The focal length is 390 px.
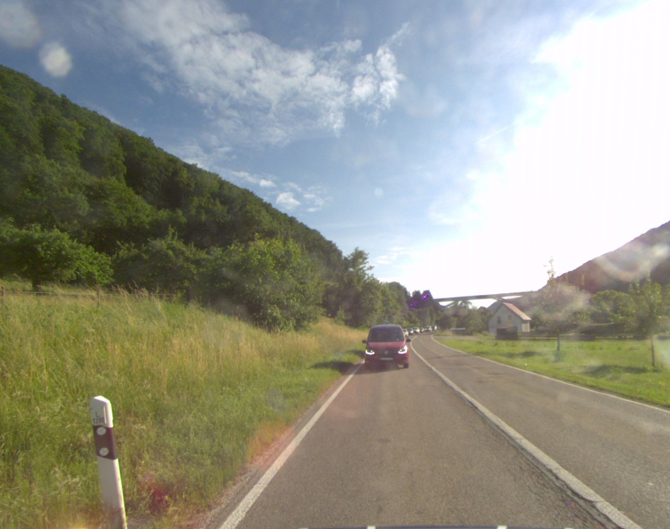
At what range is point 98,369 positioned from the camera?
22.5ft

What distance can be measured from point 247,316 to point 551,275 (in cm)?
2140

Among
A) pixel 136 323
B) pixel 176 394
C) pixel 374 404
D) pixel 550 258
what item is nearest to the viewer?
pixel 176 394

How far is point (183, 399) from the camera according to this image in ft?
24.2

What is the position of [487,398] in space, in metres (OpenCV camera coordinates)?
(3.52, 3.04, 8.22)

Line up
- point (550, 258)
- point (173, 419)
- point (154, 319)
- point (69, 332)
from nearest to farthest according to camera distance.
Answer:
1. point (173, 419)
2. point (69, 332)
3. point (154, 319)
4. point (550, 258)

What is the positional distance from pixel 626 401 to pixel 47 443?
9.69 metres

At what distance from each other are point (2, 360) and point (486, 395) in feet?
30.4

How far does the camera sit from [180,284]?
43639 millimetres

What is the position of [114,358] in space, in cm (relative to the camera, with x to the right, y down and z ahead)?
(-417, 183, 761)

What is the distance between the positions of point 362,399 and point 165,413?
14.6 feet

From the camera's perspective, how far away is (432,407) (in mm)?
7634

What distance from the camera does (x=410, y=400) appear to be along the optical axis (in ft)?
27.9

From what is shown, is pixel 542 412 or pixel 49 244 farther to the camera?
pixel 49 244

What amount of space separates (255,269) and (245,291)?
6.33ft

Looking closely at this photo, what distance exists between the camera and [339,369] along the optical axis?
15.3 metres

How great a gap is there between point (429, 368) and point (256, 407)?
9.77 metres

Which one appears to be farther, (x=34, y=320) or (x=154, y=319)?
(x=154, y=319)

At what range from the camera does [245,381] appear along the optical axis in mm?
9983

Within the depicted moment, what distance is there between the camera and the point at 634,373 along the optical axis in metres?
13.0

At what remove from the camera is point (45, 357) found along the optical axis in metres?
7.30

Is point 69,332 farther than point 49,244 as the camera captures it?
No

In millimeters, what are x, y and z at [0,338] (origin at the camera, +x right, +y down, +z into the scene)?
(-6098, 1418, 7610)
